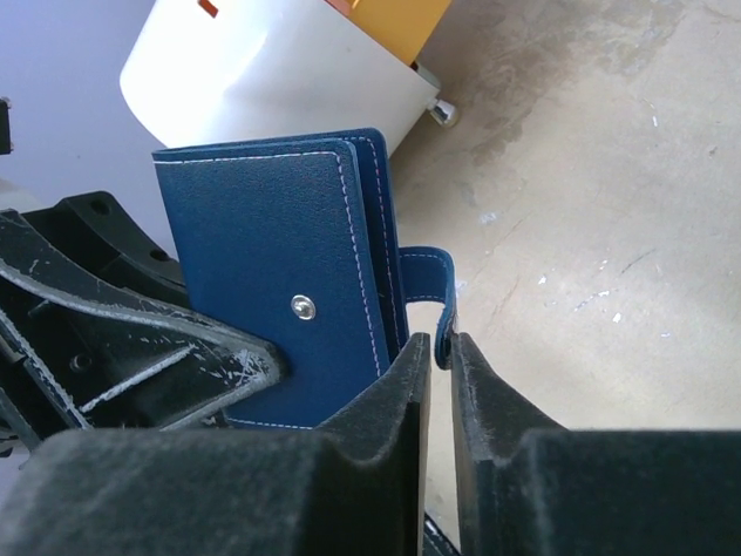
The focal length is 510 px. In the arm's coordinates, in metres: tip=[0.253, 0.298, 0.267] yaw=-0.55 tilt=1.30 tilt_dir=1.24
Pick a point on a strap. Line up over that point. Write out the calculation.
Strap: at (427, 278)
Spot straight below the gripper: (675, 410)
Offset right in the picture ≈ -0.013 m
Offset up in the picture ≈ 0.025 m
Picture right, in the arm's axes = (cos(yaw), sin(yaw)) = (cos(-0.55), sin(-0.55)) = (0.853, -0.523)
Picture up, in the arm's axes = (-sin(yaw), cos(yaw)) = (0.523, 0.853)
Move = offset right × picture right + offset up × picture up = -0.013 × (0.853, -0.523) + 0.025 × (0.523, 0.853) = (0.002, 0.028) m
New position = tip + move = (0.253, 0.298) + (0.002, 0.028) = (0.255, 0.326) m
Length of the move = √(0.002² + 0.028²) = 0.028 m
Lined up before the move (within 0.02 m)? 0.028 ≥ 0.02, so no
